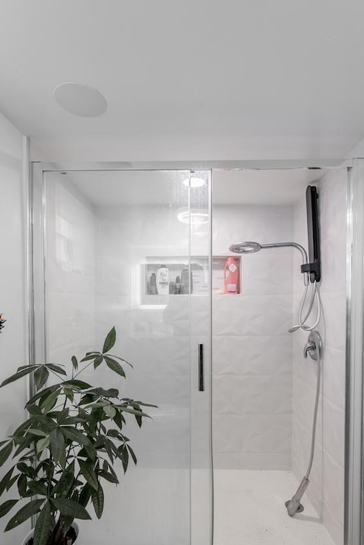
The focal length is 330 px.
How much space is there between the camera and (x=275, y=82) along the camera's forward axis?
1.26 meters

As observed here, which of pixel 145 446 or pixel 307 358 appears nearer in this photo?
pixel 145 446

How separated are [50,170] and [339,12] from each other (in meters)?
1.32

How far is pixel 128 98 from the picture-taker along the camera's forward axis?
1361mm

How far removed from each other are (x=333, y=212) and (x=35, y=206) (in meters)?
1.57

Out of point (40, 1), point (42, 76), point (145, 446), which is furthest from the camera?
point (145, 446)

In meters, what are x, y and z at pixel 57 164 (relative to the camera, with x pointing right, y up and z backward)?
(-0.61, 0.53, -1.72)

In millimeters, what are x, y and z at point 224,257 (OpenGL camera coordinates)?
(324, 110, -2575)

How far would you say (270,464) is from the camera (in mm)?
2458

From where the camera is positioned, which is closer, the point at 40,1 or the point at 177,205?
the point at 40,1

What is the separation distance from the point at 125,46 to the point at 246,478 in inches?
105

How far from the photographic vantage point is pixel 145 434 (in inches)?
63.5

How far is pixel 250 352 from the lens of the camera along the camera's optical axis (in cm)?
250

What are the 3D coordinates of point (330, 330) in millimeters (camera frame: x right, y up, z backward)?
(847, -333, -1867)

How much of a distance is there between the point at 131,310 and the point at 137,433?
62 centimetres

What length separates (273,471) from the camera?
2.44 m

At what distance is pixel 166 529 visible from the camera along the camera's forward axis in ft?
5.13

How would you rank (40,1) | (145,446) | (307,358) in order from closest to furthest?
(40,1), (145,446), (307,358)

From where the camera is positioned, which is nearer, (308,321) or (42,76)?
(42,76)

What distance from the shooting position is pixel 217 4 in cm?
96

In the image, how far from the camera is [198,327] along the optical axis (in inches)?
65.0

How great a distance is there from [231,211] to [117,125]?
1236mm

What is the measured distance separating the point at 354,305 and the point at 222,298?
1.08 metres
